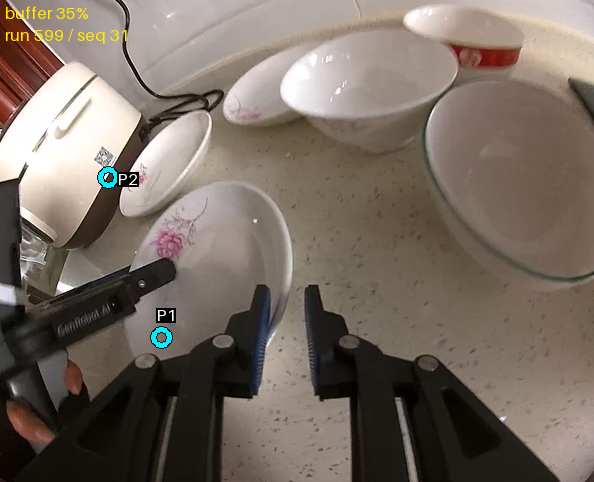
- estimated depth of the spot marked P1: 6.3 inches
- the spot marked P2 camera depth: 11.8 inches
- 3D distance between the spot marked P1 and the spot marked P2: 11.1 inches
